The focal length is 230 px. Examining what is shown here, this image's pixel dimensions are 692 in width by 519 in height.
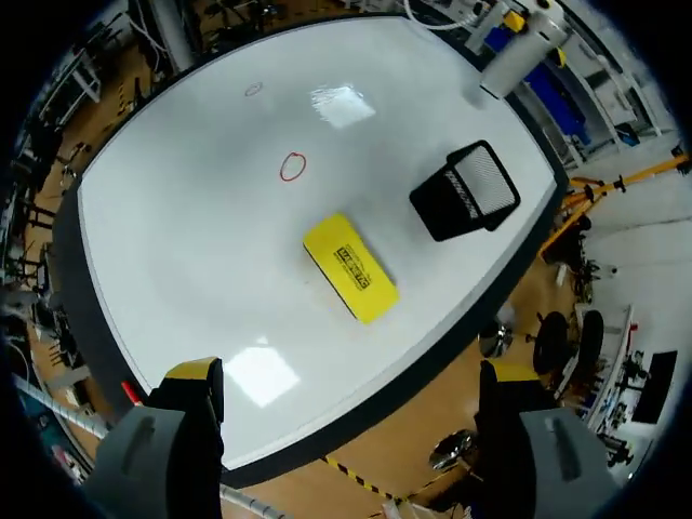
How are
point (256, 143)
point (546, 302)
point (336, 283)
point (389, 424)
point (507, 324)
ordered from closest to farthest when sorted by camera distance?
point (336, 283)
point (256, 143)
point (389, 424)
point (507, 324)
point (546, 302)

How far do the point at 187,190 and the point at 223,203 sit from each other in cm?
6.0

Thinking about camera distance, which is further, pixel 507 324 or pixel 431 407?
pixel 507 324

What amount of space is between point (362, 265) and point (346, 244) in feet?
0.084

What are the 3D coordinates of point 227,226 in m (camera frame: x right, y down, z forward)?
(-0.140, -0.043, 0.228)

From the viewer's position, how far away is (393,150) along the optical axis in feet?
0.891

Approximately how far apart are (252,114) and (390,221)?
23.9 cm

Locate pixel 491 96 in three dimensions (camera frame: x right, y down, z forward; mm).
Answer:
(314, -379, 334)

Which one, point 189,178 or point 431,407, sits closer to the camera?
point 189,178

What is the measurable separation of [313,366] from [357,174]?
0.749ft

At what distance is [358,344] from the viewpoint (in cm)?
24.6

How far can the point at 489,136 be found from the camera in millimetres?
314

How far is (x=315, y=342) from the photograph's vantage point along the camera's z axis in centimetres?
23.7

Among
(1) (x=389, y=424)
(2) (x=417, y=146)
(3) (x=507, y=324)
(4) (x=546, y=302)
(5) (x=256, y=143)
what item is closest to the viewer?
(5) (x=256, y=143)

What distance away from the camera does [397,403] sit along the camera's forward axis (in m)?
0.253

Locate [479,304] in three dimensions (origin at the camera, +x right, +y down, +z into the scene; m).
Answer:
(0.181, 0.056, 0.283)

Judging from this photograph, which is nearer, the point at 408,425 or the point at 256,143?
the point at 256,143

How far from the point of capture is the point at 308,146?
25.1 cm

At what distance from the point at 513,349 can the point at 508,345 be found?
150 mm

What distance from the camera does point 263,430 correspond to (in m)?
0.215

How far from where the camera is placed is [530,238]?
0.315 m

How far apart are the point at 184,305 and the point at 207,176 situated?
6.20 inches

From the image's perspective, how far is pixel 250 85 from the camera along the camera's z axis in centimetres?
24.0
